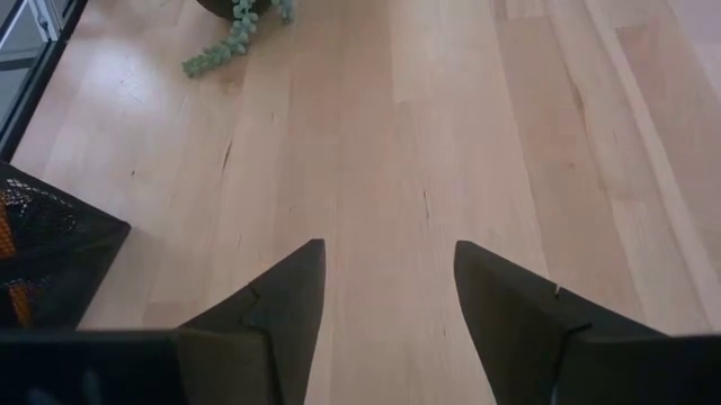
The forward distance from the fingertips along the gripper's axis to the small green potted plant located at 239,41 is 12 inches.
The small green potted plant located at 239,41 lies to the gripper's left.
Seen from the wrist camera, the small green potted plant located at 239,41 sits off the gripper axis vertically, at 3 inches up.
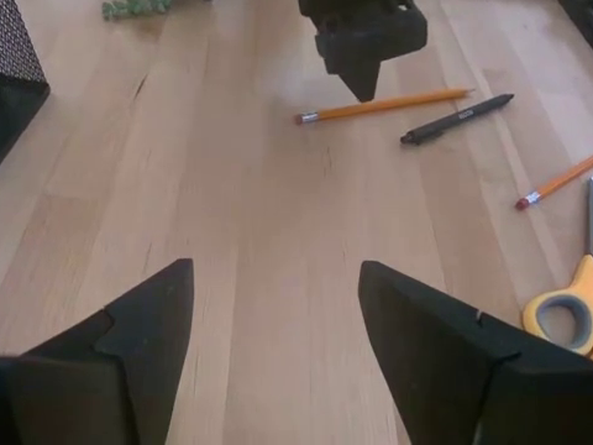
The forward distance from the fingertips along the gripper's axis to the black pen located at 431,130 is 10 inches.
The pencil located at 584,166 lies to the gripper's right.
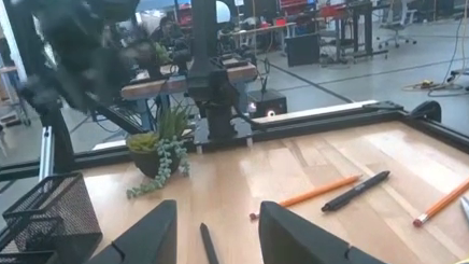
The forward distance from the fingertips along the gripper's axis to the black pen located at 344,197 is 13 inches.
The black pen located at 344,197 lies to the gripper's right.
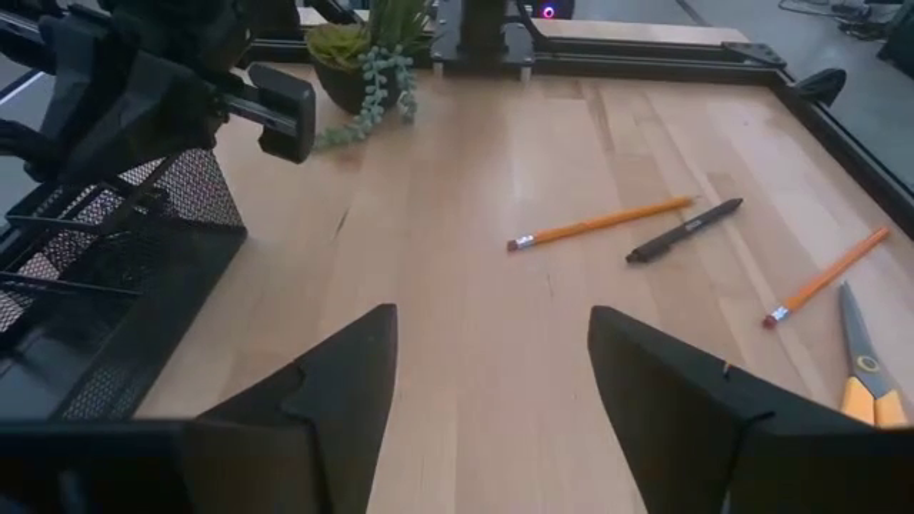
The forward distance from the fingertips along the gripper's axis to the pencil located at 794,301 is 8 inches.
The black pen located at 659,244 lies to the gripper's right.
